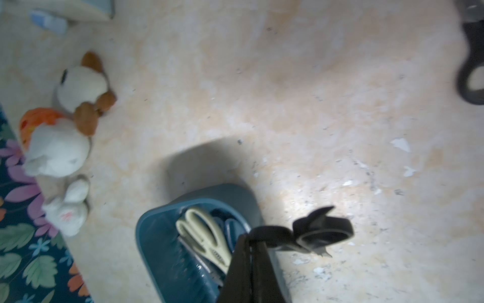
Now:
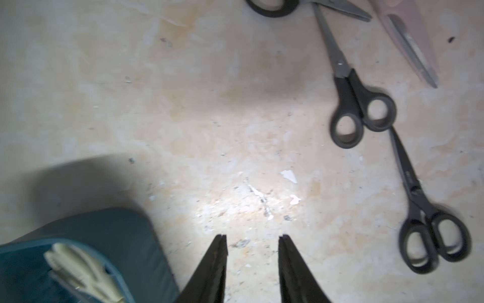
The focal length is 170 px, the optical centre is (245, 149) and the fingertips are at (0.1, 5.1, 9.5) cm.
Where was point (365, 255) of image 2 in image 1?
out of view
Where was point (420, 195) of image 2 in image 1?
out of view
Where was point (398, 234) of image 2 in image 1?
out of view
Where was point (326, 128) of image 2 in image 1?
[451, 86]
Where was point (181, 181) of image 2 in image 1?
[283, 158]
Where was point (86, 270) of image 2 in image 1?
[208, 235]
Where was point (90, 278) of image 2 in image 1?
[210, 242]
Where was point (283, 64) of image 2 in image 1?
[393, 25]
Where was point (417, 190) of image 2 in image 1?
out of view
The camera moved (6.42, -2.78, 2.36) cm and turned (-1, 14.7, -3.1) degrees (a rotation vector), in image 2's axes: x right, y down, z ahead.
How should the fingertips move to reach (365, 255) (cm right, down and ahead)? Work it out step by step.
In image 1: out of view, so can't triangulate
Depth by eye ≈ 20.6 cm
Right of the camera ≈ 14.6 cm
Down from the camera ≈ 12.1 cm
Offset = (right, down, depth) - fingertips = (14.6, 12.1, 20.6) - (0.1, 5.1, 9.5) = (14.5, 7.0, 11.1) cm
Between the fingers? no
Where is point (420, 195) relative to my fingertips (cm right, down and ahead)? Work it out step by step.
In image 1: out of view, so can't triangulate
Depth by eye ≈ 17.9 cm
Right of the camera ≈ 18.5 cm
Down from the camera ≈ 4.5 cm
Offset = (right, down, depth) - fingertips = (18.5, 4.5, 17.9) - (0.1, 5.1, 9.5) = (18.4, -0.6, 8.4) cm
Between the fingers? no
